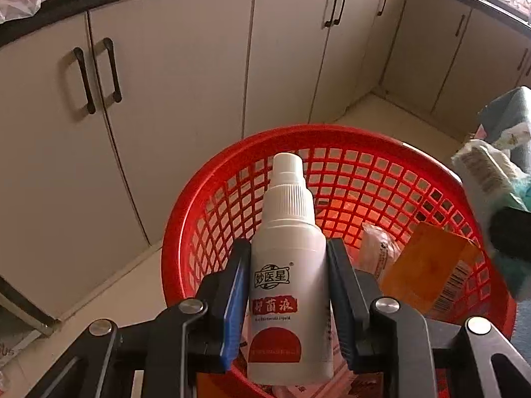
Would you mind estimating how wide the white spray bottle is? Use millimeters. Digits only. 27
ok so the white spray bottle and the orange packet, which one is further away from the camera in this shot orange packet
What is the Euclidean distance between the orange packet near (429,275) and the white spray bottle near (289,285)? Use millimeters. Digits only. 126
